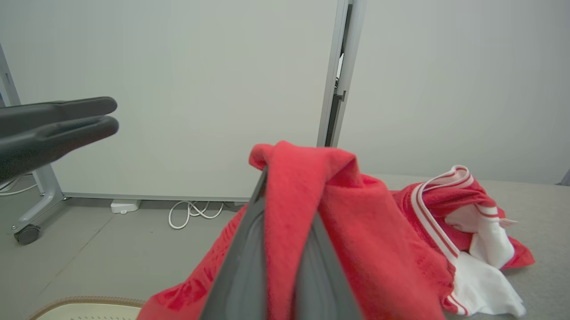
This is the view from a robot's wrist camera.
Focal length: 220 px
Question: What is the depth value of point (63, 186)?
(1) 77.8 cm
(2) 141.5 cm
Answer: 1

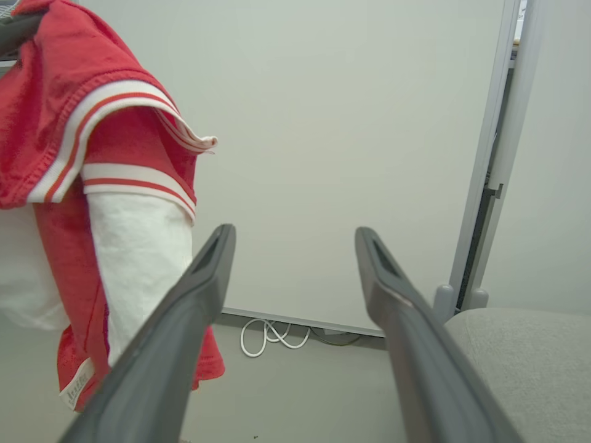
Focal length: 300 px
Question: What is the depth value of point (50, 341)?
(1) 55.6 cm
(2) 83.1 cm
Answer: 2

